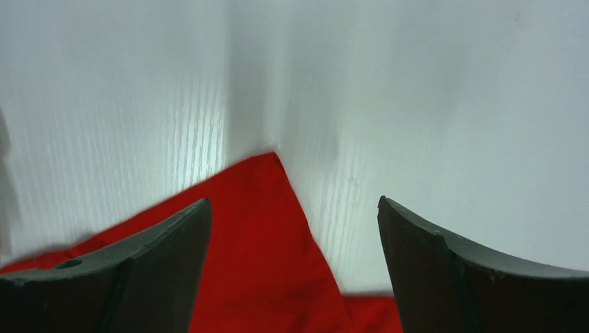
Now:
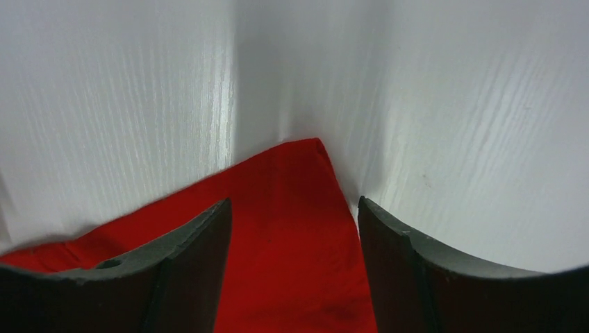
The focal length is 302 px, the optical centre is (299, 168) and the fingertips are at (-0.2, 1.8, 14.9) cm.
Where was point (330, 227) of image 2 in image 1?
[287, 225]
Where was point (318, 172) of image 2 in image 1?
[276, 179]
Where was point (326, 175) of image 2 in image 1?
[282, 181]
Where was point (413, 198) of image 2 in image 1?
[347, 196]
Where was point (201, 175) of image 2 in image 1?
[186, 185]
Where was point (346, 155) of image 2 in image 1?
[297, 165]
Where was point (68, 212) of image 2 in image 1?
[70, 224]
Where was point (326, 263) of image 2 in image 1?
[287, 254]
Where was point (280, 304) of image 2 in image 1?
[250, 294]
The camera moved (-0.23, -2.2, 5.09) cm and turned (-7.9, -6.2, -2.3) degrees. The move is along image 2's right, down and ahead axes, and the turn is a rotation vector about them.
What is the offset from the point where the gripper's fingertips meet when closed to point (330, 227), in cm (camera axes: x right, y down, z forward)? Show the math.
Match in image 1: (287, 225)
Lens distortion: small
Without the rotation = (287, 225) rotated by (7.9, 6.2, 2.3) degrees = (318, 183)
Shift in y = 183 − 227 = -44 px
Pixels from centre = 183 − 168 = 15 px
Depth = (focal length × move down − pixels from centre × move ahead) ÷ shift = (302 × (-2.2) − 15 × 5.09) ÷ (-44) = (-664.4 − 76.35) ÷ (-44) = -740.75 ÷ (-44) = 16.8 cm
Right of the camera = (x − centre x) × depth ÷ focal length = (330 − 299) × 16.8 ÷ 302 = 1.7 cm
Down from the camera = (y − centre y) × depth ÷ focal length = (227 − 168) × 16.8 ÷ 302 = 3.3 cm
From the fingertips = (right, down, depth) − fingertips = (1.7, 3.3, 16.8) − (-0.2, 1.8, 14.9) = (1.9, 1.5, 1.9) cm
Between the fingers? no
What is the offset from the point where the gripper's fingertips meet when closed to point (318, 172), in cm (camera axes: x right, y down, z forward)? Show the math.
Match in image 1: (276, 179)
Lens distortion: small
Without the rotation = (276, 179) rotated by (7.9, 6.2, 2.3) degrees = (309, 137)
Shift in y = 137 − 172 = -35 px
Pixels from centre = 137 − 168 = -31 px
Depth = (focal length × move down − pixels from centre × move ahead) ÷ shift = (302 × (-2.2) − (-31) × 5.09) ÷ (-35) = (-664.4 − (-157.79)) ÷ (-35) = -506.61 ÷ (-35) = 14.5 cm
Right of the camera = (x − centre x) × depth ÷ focal length = (318 − 299) × 14.5 ÷ 302 = 0.9 cm
Down from the camera = (y − centre y) × depth ÷ focal length = (172 − 168) × 14.5 ÷ 302 = 0.2 cm
From the fingertips = (right, down, depth) − fingertips = (0.9, 0.2, 14.5) − (-0.2, 1.8, 14.9) = (1.1, -1.6, -0.4) cm
Between the fingers? maybe
